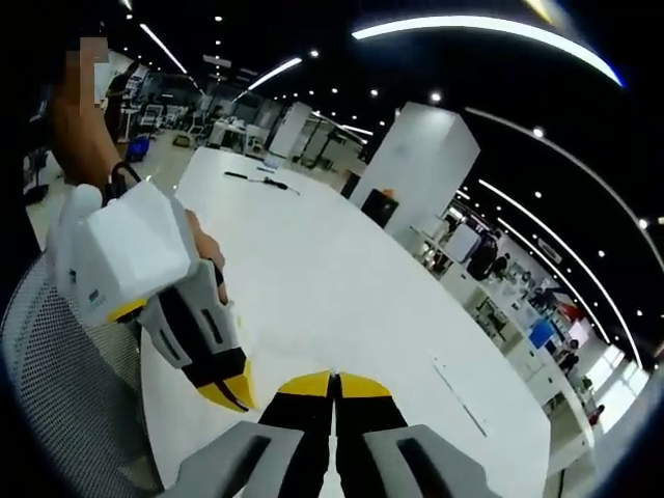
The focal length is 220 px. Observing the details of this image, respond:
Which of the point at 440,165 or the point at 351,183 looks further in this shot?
the point at 351,183

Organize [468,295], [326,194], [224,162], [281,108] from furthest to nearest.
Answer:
[281,108], [468,295], [326,194], [224,162]

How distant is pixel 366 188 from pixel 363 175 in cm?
18.5

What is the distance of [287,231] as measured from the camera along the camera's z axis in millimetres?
675

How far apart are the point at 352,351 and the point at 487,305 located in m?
3.75

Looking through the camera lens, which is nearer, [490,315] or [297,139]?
[490,315]

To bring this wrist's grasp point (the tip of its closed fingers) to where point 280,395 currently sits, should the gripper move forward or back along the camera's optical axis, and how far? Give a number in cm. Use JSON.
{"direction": "back", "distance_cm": 4.8}

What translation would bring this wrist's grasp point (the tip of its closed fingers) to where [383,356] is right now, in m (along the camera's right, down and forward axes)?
(0.093, 0.134, 0.289)

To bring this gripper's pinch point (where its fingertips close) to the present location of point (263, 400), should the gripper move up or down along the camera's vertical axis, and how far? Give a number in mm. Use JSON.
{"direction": "down", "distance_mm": 121}

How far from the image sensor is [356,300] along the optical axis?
0.55 meters

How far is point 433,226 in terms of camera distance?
85.36 inches

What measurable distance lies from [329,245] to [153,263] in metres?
0.67

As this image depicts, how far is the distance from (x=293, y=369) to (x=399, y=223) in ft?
7.69

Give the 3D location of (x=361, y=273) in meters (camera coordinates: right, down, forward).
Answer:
(0.091, 0.028, 0.692)

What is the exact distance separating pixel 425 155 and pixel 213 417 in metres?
2.65

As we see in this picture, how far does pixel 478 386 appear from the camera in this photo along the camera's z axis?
464mm

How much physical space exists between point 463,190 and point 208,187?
5.30 meters

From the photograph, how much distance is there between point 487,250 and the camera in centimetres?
179.6

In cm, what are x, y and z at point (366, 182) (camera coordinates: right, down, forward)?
(42.7, -103.7, 259.6)

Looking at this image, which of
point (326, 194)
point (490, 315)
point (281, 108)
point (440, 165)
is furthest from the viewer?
point (281, 108)

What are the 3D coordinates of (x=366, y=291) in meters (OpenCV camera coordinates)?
(0.096, 0.075, 0.612)

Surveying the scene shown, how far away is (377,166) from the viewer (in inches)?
98.04

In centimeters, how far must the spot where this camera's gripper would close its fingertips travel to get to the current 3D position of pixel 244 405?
12.2

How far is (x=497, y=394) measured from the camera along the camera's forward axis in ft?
1.51

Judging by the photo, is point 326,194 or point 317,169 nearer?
point 326,194

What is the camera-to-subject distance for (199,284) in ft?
0.40

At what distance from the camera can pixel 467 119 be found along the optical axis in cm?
183.4
